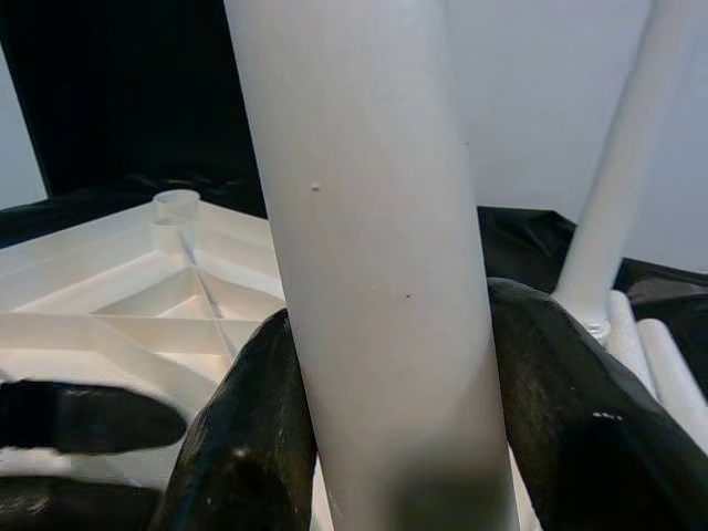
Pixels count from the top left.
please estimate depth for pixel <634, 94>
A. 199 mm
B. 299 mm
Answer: B.
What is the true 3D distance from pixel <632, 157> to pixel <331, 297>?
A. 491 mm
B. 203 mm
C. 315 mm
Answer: C.
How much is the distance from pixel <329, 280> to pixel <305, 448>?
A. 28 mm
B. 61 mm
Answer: A.
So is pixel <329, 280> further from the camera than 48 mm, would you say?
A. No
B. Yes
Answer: B.
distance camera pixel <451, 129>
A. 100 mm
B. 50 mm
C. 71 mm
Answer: C.
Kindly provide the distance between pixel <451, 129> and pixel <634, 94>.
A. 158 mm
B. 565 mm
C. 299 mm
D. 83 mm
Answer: C.
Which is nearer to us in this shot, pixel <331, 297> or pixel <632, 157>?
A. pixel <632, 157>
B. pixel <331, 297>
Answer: B.
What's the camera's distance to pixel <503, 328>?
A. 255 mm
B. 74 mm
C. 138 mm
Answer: B.
